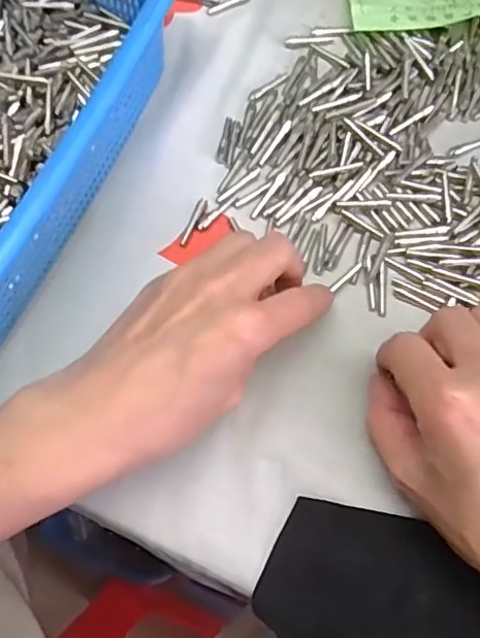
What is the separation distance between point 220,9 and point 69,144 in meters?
0.18

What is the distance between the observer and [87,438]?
0.21 m

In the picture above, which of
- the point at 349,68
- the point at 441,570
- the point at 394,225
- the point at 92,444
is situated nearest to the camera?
the point at 92,444

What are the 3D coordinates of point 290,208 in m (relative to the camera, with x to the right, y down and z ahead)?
(0.027, -0.059, 0.313)

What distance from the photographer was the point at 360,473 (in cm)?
26.3

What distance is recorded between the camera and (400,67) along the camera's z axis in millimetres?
338

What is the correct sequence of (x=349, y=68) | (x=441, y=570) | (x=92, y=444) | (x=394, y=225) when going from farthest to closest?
(x=349, y=68) > (x=394, y=225) > (x=441, y=570) > (x=92, y=444)

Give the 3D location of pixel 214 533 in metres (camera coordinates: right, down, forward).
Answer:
(-0.012, 0.097, 0.260)

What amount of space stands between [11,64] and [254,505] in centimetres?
27.2

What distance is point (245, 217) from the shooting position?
0.32 meters

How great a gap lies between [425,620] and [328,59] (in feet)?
1.00

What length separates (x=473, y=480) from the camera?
205mm

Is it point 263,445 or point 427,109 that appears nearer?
point 263,445

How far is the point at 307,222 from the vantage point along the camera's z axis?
12.27 inches

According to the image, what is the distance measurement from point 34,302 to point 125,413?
0.359 ft

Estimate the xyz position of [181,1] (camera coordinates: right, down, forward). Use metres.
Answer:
(-0.036, -0.196, 0.367)

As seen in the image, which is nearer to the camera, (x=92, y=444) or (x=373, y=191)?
(x=92, y=444)

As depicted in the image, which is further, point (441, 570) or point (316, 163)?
point (316, 163)

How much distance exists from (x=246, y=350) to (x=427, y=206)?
0.15m

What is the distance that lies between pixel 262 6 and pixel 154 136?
0.378 feet

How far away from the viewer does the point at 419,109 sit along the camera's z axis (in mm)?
330

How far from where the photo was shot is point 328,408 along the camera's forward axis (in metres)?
0.28

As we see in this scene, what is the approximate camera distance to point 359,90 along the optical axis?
13.26 inches
